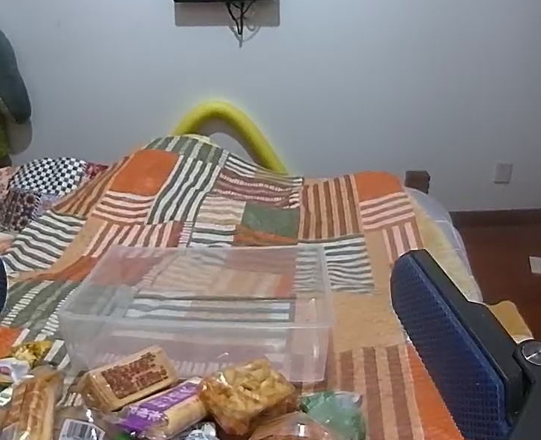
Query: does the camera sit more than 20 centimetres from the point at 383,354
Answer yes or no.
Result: yes
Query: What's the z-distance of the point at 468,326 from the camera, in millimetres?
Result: 87 millimetres
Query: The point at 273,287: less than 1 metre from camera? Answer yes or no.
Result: yes
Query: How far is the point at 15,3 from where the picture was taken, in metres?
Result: 1.62 metres
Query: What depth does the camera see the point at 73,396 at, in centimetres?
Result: 39 centimetres
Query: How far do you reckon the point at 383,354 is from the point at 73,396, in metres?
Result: 0.30 metres
